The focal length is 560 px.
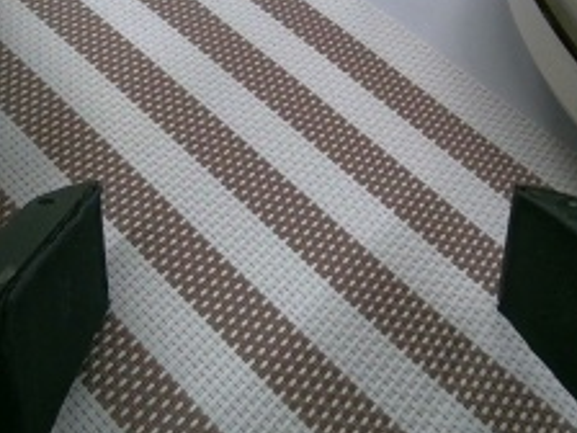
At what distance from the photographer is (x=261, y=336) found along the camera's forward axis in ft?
0.341

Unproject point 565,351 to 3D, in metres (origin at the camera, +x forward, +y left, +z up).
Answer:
(0.081, -0.038, -0.019)

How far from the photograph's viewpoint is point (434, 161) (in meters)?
0.130

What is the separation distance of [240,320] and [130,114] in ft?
0.172

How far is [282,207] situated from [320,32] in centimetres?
5.4

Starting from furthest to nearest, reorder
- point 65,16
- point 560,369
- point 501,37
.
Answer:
point 501,37, point 65,16, point 560,369

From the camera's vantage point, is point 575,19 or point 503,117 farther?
point 503,117

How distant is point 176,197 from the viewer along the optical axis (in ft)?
0.375

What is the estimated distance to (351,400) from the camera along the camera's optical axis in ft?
0.333

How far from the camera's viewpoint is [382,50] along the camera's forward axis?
0.474ft

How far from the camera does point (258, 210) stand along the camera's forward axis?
0.116 metres

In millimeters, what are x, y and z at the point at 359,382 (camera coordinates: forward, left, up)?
(103, -13, -30)

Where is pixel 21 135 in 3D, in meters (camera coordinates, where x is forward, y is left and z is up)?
(0.115, 0.057, 0.017)

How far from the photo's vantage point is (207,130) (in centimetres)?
12.3

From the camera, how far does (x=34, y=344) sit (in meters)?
0.066

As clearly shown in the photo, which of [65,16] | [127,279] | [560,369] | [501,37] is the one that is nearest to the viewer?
[560,369]

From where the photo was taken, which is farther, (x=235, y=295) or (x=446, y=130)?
(x=446, y=130)

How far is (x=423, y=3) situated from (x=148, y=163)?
92 mm

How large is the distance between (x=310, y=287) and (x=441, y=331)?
27mm

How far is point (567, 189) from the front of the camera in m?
0.133

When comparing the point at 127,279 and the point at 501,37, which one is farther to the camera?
the point at 501,37

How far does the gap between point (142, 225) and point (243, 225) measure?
0.066 ft

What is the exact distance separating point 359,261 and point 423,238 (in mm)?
16
